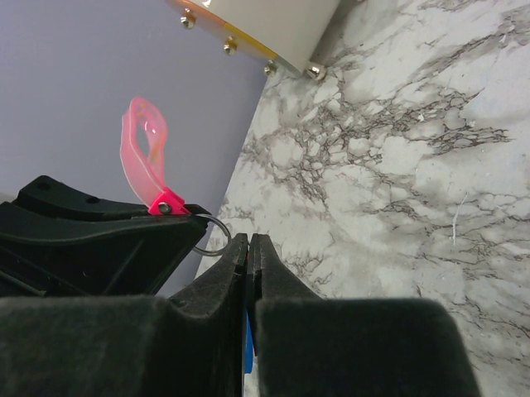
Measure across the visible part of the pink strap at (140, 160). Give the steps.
True size ≈ 2.3 cm
Opposite edges: (122, 165), (163, 155)
Size in pixels = √((163 − 122)² + (165 − 155)²) = 42 px
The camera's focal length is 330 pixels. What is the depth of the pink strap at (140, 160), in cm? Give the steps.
Depth = focal length × true size ÷ size in pixels = 330 × 2.3 ÷ 42 = 18.1 cm
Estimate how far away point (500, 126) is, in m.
0.25
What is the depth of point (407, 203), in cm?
30.2
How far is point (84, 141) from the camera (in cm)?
64.0
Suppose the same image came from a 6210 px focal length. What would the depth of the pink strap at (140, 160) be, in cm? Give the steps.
Depth = focal length × true size ÷ size in pixels = 6210 × 2.3 ÷ 42 = 340.1 cm
